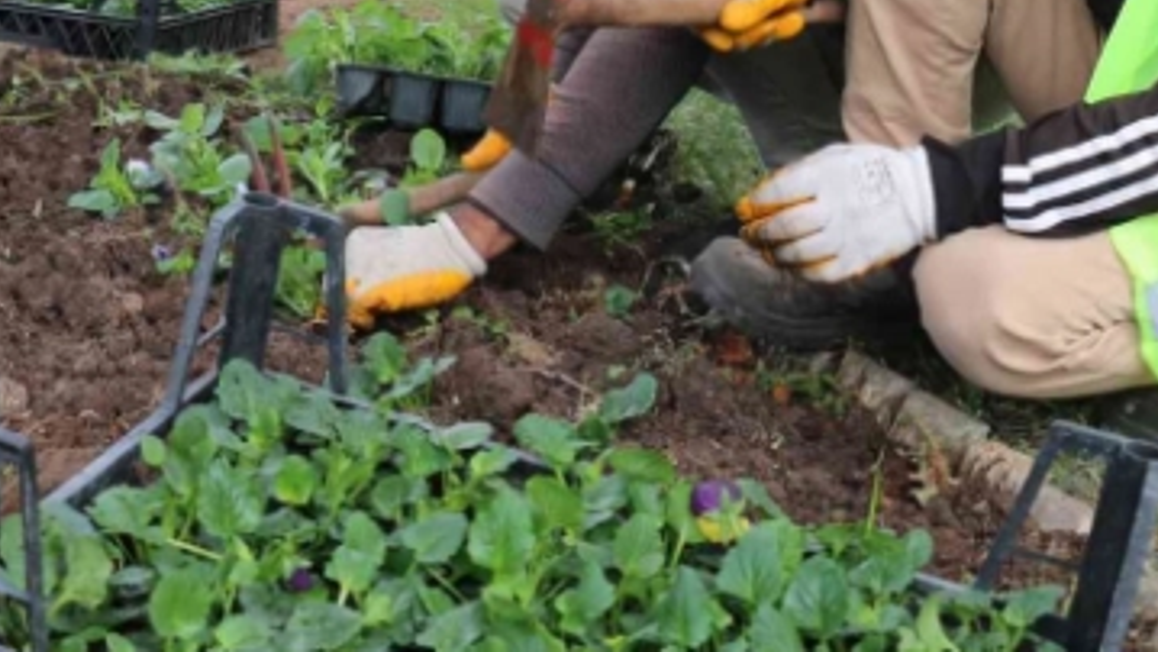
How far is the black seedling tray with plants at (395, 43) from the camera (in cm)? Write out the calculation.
Edges: (280, 49), (511, 33)
Real span ≈ 38.2 cm
Apparent span = √((511 − 280)² + (49 − 33)²) = 232 px
Focal length ≈ 2130 px
Depth = focal length × real span / apparent span = 2130 × 38.2 / 232 = 350.7 cm
